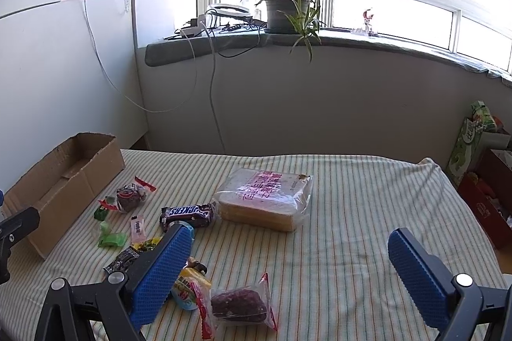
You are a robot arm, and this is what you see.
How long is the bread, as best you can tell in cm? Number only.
11.3

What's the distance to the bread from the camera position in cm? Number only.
26.3

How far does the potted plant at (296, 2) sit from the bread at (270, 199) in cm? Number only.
56.6

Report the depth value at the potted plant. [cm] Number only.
55.7

